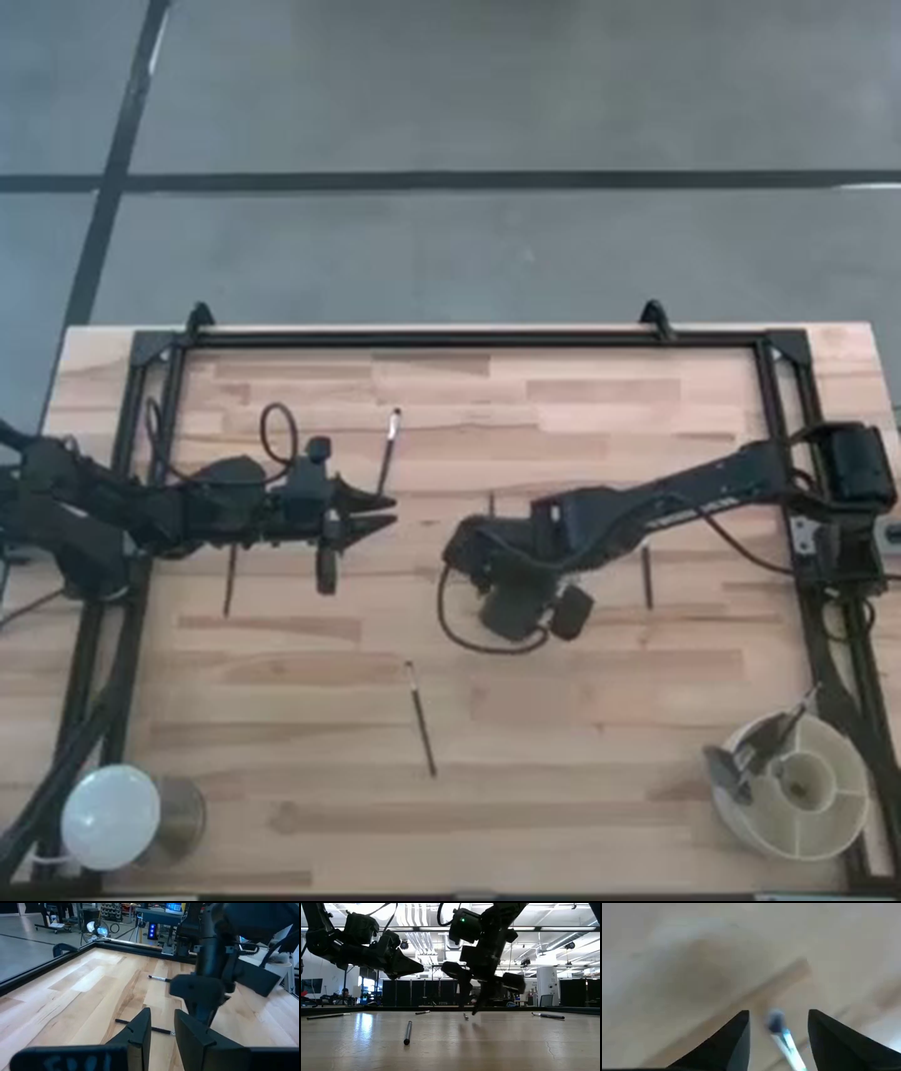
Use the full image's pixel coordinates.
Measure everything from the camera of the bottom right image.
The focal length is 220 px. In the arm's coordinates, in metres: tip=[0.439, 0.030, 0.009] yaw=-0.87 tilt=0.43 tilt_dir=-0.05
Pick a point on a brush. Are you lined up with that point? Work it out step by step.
Brush: at (785, 1046)
Going straight down, the gripper lands at: (770, 1014)
Offset right in the image ≈ 0.010 m
Offset up in the image ≈ -0.020 m
Image right, in the arm's axes = (cos(yaw), sin(yaw)) = (cos(-0.87), sin(-0.87)) = (0.645, -0.764)
Image up, in the arm's axes = (-sin(yaw), cos(yaw)) = (0.764, 0.645)
Move = offset right · image right + offset up · image up = 0.010 · (0.645, -0.764) + (-0.020) · (0.764, 0.645) = (-0.009, -0.021) m
Goal = tip + move = (0.439, 0.030) + (-0.009, -0.021) = (0.430, 0.009) m
Length of the move = √((-0.009)² + (-0.021)²) = 0.023 m
Lined up (within 0.02 m)? 0.023 ≥ 0.02, so no
